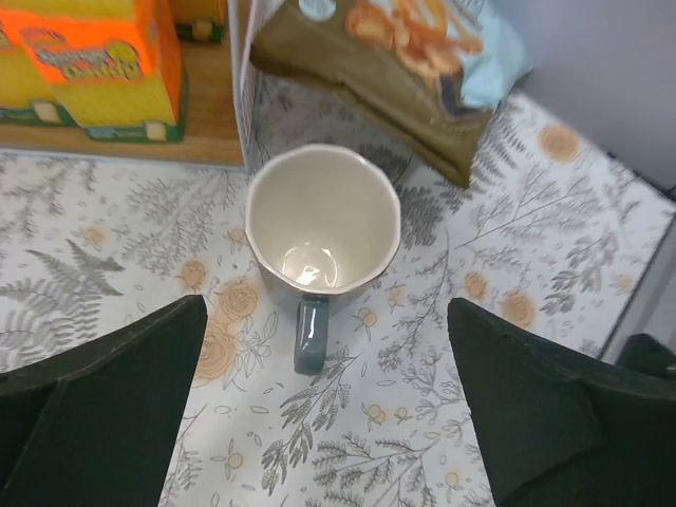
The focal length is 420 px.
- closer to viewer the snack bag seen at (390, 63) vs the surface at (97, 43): surface at (97, 43)
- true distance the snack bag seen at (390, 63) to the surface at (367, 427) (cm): 24.7
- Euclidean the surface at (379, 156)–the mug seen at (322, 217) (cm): 12.4
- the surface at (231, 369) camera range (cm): 29.0
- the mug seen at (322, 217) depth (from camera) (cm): 26.6
